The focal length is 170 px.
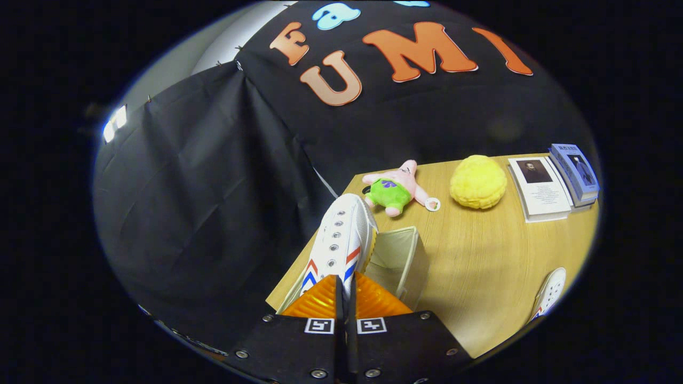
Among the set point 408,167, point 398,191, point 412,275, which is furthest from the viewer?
point 408,167

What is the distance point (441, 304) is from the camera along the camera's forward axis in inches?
9.73

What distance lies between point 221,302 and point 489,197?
133.9 centimetres

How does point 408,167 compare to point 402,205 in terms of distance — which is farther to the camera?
point 408,167

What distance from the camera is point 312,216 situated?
44.68 inches

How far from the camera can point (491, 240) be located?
0.948 feet

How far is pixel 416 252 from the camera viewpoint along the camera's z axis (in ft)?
0.751

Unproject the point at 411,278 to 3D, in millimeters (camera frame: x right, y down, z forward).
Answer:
(93, 130, 214)

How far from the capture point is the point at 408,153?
78.5cm

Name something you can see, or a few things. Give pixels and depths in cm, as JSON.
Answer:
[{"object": "open box", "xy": [408, 262], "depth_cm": 21.1}, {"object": "light wooden bench", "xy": [479, 255], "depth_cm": 28.2}, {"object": "yellow puffy ball", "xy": [478, 181], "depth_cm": 33.2}, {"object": "white shoe", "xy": [342, 239], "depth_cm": 15.8}, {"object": "pink star-shaped plush", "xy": [397, 186], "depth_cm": 49.0}]

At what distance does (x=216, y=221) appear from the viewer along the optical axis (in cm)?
72.9

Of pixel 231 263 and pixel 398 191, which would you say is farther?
pixel 231 263

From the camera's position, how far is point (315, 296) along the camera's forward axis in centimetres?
9.7

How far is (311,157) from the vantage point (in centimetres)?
111.1

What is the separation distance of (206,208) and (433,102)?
1189mm

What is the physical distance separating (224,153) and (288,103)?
1.590 ft

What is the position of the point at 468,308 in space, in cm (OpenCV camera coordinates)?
(23.1, 23.9, 20.4)

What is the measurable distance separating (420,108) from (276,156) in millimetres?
824
